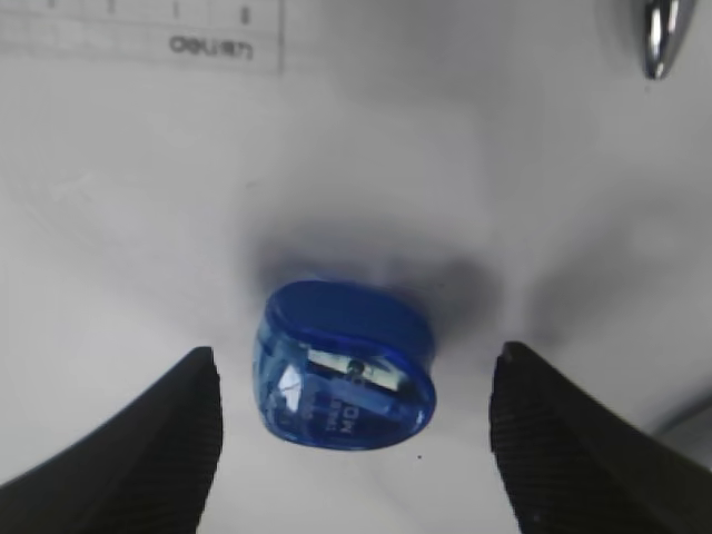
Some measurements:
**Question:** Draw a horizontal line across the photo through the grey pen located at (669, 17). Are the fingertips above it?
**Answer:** no

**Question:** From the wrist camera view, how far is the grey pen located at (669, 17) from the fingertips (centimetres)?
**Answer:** 8.5 centimetres

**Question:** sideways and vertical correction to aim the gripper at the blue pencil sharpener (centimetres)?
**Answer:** 0.2 centimetres to the left / 0.7 centimetres up

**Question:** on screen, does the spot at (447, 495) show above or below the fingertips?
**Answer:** below

